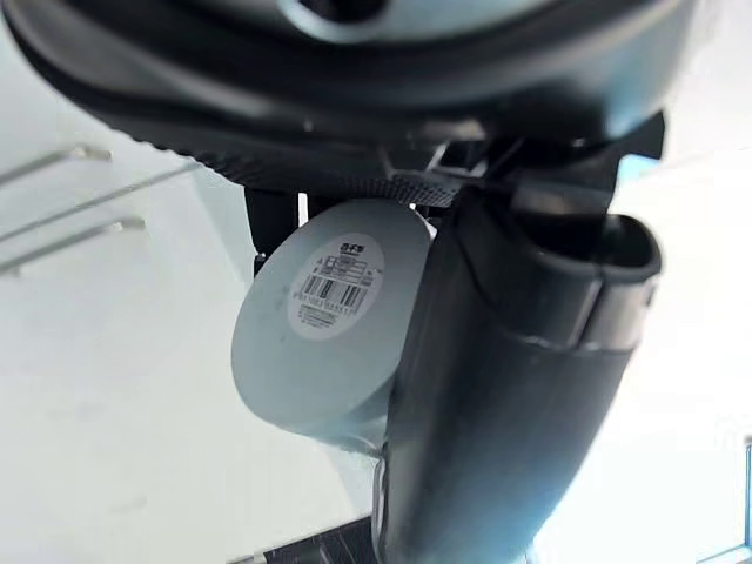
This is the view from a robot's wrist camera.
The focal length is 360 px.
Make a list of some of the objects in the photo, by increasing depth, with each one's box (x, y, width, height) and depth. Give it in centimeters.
- metal rod: [0, 143, 112, 45], 29.3 cm
- metal rod: [0, 217, 146, 59], 31.2 cm

